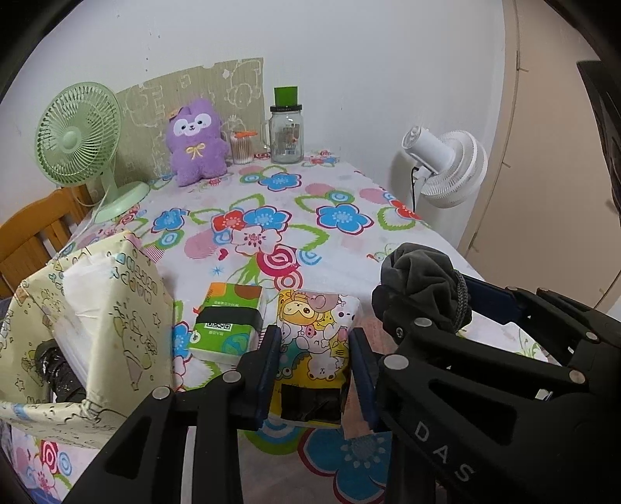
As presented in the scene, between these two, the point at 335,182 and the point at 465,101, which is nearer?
the point at 335,182

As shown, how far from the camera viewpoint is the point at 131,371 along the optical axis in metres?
0.102

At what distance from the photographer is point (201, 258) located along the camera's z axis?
278mm

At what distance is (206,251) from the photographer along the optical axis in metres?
0.287

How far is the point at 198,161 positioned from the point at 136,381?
471 millimetres

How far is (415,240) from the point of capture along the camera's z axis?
12.05 inches

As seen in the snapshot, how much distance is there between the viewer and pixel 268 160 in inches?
21.39

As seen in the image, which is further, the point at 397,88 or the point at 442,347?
the point at 397,88

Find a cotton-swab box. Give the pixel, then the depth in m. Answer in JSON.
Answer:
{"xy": [243, 147], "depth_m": 0.506}

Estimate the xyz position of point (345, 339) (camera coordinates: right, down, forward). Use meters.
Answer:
(0.017, 0.035, 0.117)

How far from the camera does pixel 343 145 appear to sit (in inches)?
26.58

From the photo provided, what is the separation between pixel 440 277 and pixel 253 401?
102mm

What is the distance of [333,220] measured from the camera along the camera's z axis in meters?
0.336

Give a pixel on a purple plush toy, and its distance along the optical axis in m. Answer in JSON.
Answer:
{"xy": [195, 141], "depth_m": 0.419}

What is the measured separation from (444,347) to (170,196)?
0.529 metres

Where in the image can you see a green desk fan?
(78, 135)

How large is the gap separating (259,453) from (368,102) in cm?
82.7

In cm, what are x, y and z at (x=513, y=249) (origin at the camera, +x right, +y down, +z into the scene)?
(97.5, -10.5, 85.6)

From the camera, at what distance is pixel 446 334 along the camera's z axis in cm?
7.0

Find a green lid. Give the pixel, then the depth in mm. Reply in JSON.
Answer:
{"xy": [286, 97], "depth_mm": 414}

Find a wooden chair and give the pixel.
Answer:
(35, 232)

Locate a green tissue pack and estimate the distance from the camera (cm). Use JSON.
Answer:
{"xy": [229, 321], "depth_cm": 18.3}

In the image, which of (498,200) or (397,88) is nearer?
(397,88)
